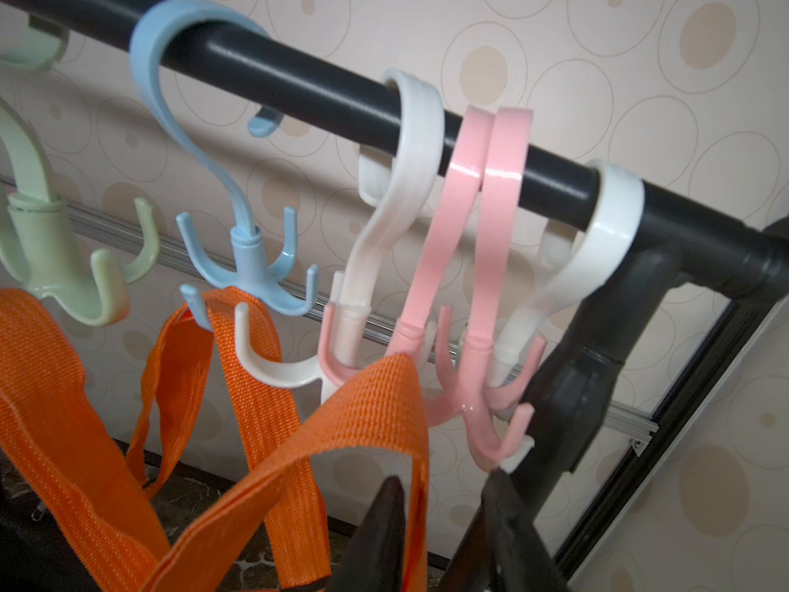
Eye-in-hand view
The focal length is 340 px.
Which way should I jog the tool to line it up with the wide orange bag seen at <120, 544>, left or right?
left

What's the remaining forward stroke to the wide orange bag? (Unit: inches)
1.0 inches

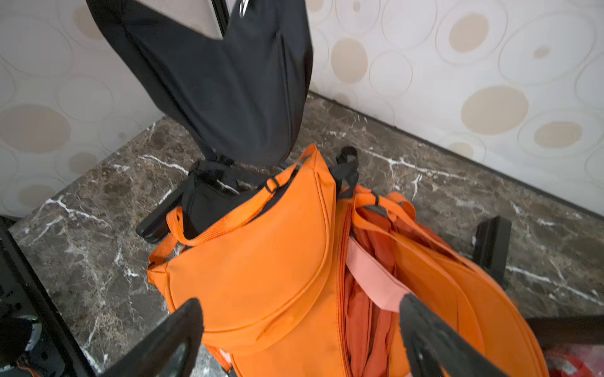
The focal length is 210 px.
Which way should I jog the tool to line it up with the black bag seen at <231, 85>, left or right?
left

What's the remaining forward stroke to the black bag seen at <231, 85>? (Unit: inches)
7.6 inches

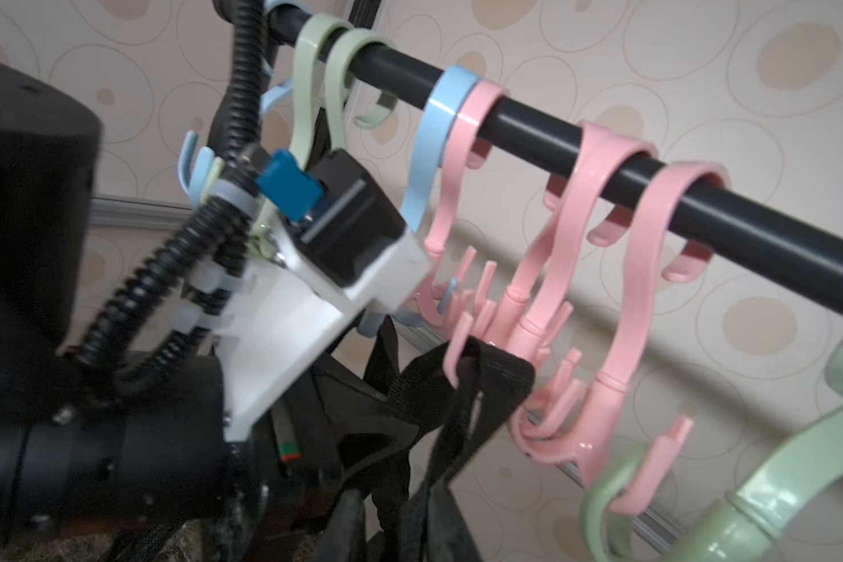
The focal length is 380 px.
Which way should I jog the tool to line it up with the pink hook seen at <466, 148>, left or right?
right

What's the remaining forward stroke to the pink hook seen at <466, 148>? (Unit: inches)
4.0 inches

